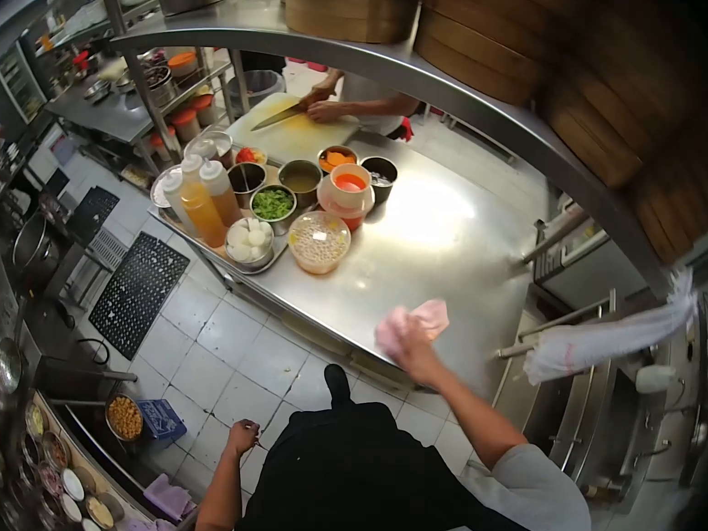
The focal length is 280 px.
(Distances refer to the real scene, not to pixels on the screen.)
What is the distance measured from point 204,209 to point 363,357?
2.777 feet

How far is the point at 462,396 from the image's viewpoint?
46.7 centimetres

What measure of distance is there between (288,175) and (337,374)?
1.021 m

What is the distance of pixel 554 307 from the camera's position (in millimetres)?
1524

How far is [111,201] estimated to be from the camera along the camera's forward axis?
4.638 ft

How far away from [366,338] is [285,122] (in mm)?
743

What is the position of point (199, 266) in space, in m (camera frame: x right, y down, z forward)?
(-0.892, -0.001, 1.442)

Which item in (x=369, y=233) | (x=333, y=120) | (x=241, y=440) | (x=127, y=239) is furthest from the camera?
(x=127, y=239)

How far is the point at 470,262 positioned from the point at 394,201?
295 millimetres

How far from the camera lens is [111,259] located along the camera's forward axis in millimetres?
1315

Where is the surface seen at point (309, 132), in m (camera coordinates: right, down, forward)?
(-0.140, -0.448, 0.856)

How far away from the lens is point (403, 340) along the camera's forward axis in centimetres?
63.1

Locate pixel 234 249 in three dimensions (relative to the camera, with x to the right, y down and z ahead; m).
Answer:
(-0.274, -0.039, 0.601)

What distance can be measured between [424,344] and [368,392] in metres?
0.822

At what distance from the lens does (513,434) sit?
1.144 feet

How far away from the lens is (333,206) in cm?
68.3

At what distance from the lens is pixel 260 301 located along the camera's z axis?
1.437 metres

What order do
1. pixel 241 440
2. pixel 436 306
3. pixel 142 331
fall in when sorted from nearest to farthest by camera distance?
1. pixel 241 440
2. pixel 436 306
3. pixel 142 331

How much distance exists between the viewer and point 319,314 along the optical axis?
0.683 metres

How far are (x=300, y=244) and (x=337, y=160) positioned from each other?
293 mm

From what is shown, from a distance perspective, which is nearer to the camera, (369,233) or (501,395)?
(369,233)

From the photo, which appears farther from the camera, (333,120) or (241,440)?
(333,120)

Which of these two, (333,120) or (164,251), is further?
(164,251)
